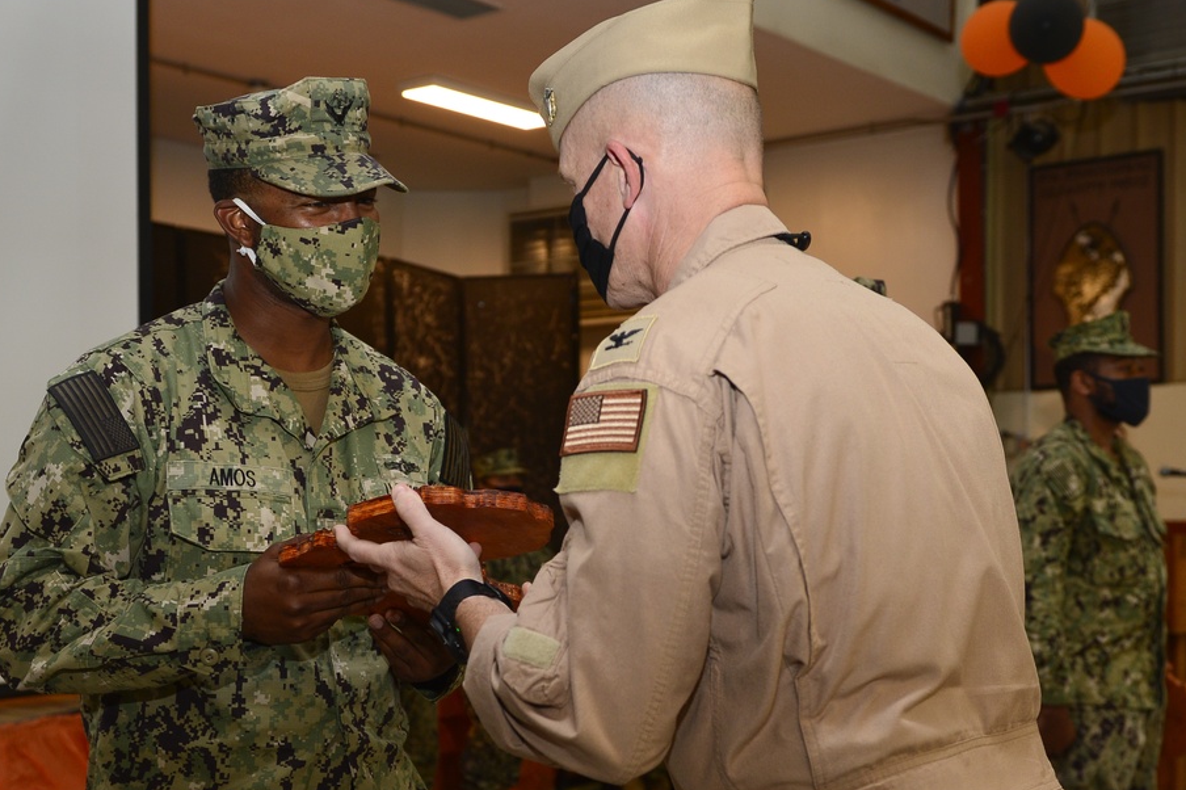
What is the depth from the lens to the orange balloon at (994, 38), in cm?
528.5
